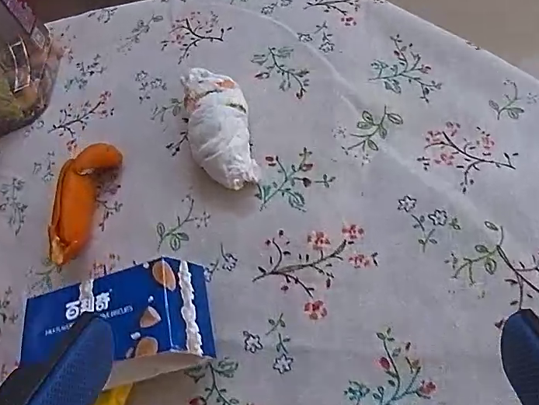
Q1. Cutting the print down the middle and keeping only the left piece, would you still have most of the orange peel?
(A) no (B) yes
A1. B

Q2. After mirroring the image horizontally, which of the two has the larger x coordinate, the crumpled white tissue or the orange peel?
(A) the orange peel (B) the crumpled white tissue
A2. A

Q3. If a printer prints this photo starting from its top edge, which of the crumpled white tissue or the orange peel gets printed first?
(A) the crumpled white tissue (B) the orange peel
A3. A

